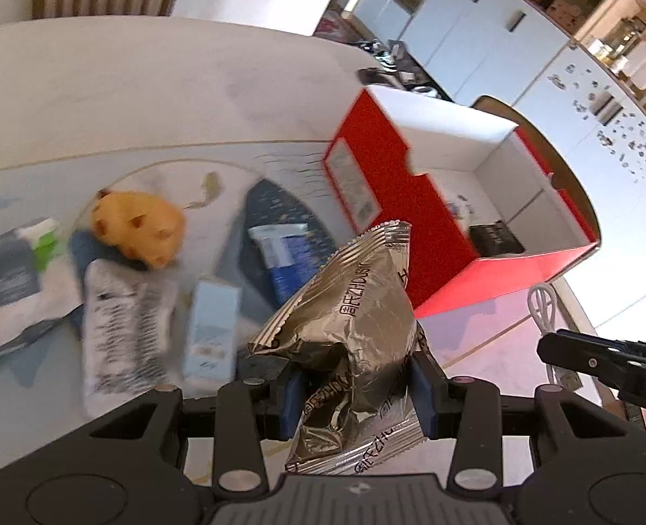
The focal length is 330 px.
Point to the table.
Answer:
(121, 86)

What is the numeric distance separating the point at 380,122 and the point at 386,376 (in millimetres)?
231

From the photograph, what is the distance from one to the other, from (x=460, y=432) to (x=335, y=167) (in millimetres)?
304

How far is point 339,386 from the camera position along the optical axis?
0.110 m

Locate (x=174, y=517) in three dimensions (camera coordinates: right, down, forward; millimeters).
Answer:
(-28, 44, 41)

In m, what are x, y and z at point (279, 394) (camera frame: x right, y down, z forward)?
(-0.014, 0.040, 0.096)

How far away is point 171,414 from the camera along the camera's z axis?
0.251 ft

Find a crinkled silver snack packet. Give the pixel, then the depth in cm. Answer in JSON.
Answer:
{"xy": [346, 316], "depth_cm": 10.7}

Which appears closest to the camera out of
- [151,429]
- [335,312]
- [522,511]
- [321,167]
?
[522,511]

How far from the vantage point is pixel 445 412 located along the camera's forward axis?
83mm

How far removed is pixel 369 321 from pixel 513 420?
58mm

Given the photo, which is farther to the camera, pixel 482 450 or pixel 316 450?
pixel 316 450

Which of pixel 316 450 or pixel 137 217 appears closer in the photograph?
pixel 316 450

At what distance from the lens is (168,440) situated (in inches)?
2.72

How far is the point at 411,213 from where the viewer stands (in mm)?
253

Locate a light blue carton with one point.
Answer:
(212, 333)

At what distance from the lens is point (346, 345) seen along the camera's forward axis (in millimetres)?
102

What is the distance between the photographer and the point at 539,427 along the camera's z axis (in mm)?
68

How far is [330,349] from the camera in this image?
0.104 metres

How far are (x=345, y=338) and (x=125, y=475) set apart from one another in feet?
0.247
